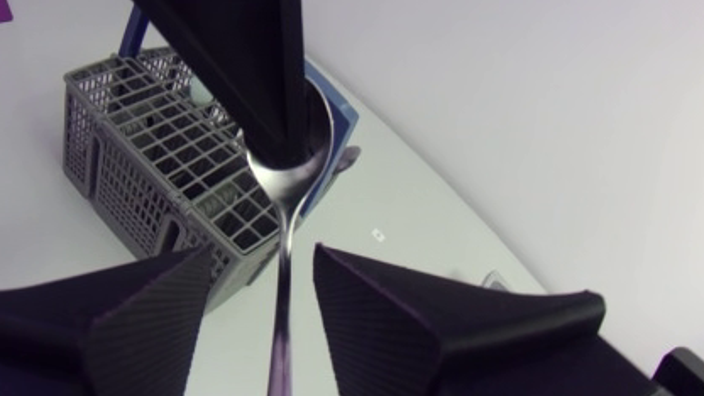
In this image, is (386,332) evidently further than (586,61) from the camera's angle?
No

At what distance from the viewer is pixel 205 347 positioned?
0.295 metres

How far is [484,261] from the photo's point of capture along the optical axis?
0.617 meters

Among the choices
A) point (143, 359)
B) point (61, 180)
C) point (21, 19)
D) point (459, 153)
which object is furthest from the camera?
point (459, 153)

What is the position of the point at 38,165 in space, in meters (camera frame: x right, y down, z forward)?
(-0.312, -0.025, 0.292)

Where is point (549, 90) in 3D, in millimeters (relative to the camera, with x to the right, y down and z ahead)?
(343, -166, 576)

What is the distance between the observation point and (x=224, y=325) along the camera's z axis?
0.318 meters

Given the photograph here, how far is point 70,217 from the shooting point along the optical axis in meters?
0.288

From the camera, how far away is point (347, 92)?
2.511 feet

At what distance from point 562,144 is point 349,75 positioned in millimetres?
443

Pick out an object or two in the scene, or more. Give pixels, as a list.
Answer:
- handle [281, 359]

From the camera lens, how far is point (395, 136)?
734 mm

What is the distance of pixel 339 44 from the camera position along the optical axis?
74.8 centimetres

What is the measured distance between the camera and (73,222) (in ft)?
0.940

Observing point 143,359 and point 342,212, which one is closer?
point 143,359

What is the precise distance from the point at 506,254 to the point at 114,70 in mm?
672

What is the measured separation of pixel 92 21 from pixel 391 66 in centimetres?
55.4

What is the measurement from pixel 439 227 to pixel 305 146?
51.6cm
